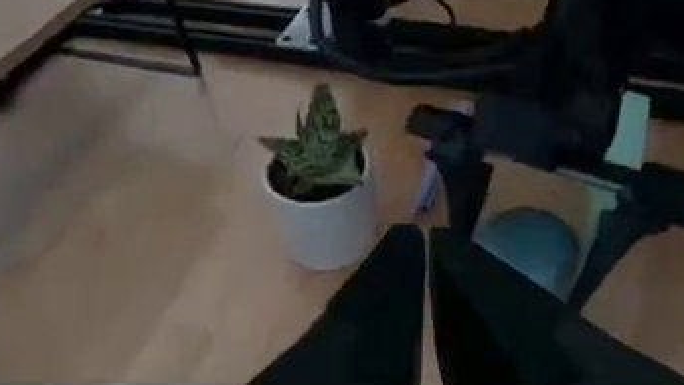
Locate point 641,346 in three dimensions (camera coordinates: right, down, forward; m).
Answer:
(0.185, 0.095, 0.396)

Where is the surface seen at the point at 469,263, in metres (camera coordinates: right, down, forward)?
(0.018, 0.010, 0.089)

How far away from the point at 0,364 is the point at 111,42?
0.418 m

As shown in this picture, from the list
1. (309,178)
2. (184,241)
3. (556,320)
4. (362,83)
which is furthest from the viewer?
(362,83)

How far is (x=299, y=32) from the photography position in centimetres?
66.8

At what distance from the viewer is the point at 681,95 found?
0.526m

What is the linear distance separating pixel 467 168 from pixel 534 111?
85 millimetres

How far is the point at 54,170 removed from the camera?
0.604m

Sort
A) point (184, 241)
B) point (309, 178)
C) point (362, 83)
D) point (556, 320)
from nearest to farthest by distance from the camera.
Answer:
point (556, 320)
point (309, 178)
point (184, 241)
point (362, 83)

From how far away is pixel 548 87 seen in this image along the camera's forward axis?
13.20 inches

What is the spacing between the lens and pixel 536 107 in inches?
12.59

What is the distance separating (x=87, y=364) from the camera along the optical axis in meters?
0.452

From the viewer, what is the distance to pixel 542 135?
12.52 inches

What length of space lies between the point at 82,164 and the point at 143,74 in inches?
5.65

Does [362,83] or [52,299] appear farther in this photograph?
[362,83]

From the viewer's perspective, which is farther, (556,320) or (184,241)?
(184,241)

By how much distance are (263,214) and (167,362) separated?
0.138 metres

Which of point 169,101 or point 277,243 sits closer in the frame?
point 277,243

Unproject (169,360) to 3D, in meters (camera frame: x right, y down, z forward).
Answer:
(-0.117, 0.113, 0.444)

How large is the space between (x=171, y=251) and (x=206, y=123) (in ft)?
0.517

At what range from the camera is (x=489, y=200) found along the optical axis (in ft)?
1.623

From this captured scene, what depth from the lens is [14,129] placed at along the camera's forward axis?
66.0 centimetres

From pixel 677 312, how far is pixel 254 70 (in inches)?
17.99
